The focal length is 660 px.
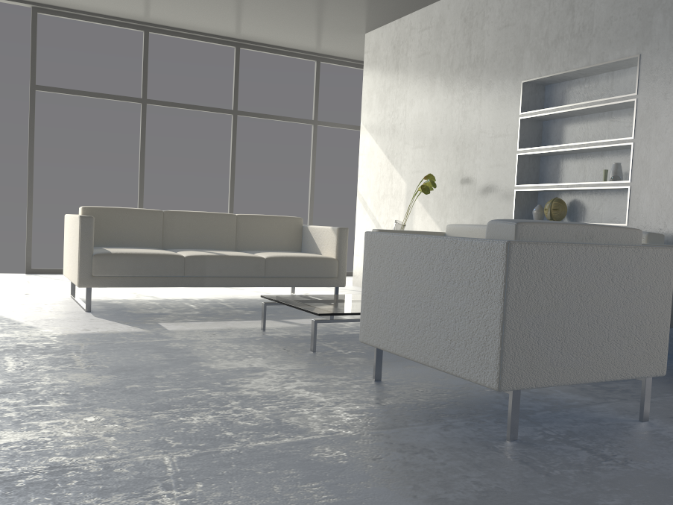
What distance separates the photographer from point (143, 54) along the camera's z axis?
655cm

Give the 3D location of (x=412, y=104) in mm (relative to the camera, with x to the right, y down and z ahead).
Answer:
(666, -1294, 5833)

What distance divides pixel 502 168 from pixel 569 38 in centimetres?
97

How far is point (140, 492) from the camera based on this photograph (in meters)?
1.46

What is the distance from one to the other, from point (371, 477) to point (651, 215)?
2.83 m

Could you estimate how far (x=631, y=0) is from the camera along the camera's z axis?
3.92m

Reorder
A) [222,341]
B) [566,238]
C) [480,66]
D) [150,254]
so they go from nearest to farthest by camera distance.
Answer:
1. [566,238]
2. [222,341]
3. [150,254]
4. [480,66]

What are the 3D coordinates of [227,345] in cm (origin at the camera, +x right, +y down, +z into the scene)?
(-53, 45, 320)

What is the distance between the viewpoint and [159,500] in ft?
4.66

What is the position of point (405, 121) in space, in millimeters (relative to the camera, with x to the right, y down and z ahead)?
(616, -1160, 5915)

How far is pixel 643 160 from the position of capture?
3.82 meters

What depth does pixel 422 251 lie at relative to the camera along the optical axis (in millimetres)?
2254

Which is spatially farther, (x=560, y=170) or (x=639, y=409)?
(x=560, y=170)

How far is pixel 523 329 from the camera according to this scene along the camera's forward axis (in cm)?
194

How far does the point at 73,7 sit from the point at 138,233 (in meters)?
2.75

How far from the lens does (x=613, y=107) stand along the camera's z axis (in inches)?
164

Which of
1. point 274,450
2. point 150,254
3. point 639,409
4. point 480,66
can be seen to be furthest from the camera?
point 480,66

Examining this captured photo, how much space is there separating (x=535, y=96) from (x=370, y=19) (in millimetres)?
2044

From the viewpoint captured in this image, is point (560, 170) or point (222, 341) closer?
point (222, 341)

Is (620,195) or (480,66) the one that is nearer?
(620,195)

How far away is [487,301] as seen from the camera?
1.96 metres

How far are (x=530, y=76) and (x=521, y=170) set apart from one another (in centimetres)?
64

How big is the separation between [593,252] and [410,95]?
13.3ft
